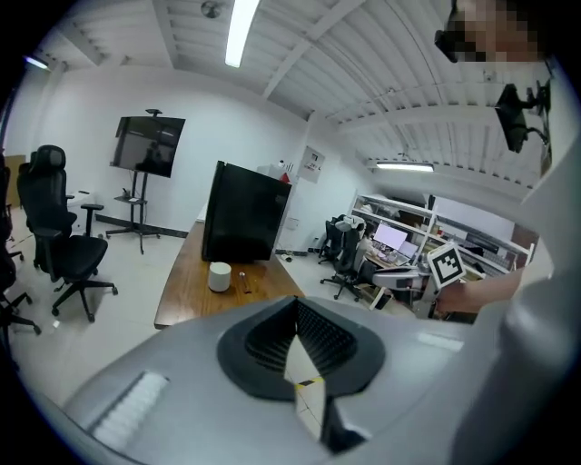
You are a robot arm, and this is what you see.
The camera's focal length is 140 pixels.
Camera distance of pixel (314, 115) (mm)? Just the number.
2122
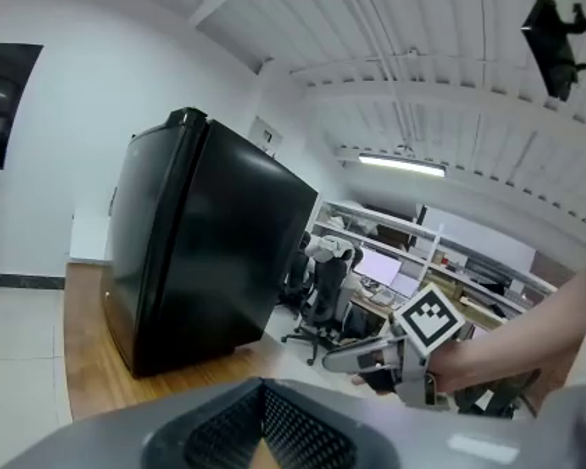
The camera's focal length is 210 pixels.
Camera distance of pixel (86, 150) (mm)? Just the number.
1139
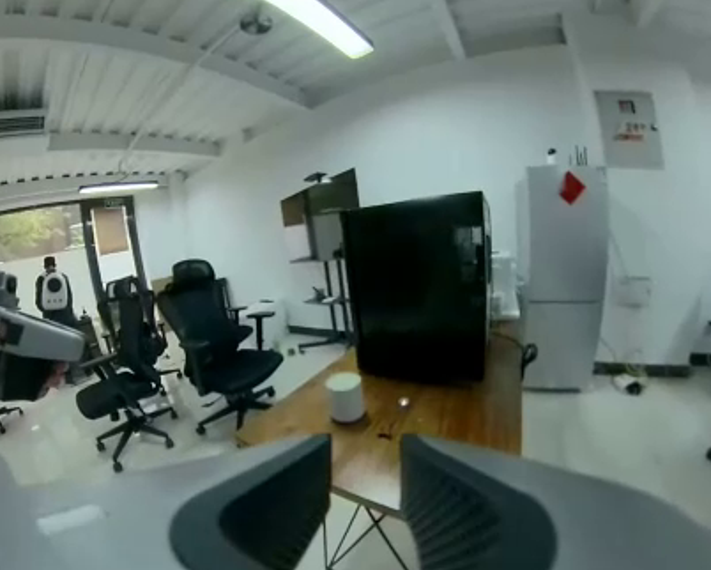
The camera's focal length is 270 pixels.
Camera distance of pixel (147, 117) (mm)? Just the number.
2438
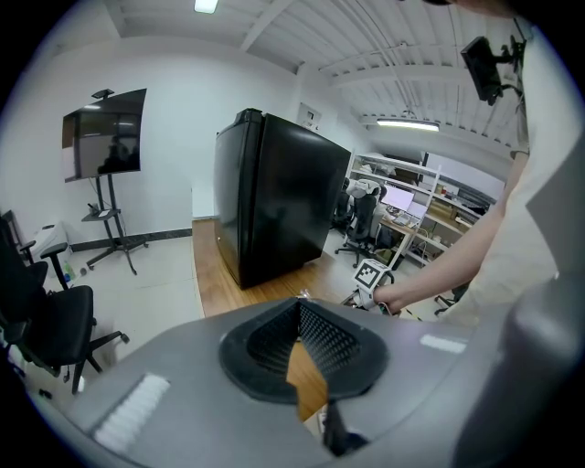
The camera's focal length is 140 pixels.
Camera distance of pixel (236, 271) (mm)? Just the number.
392
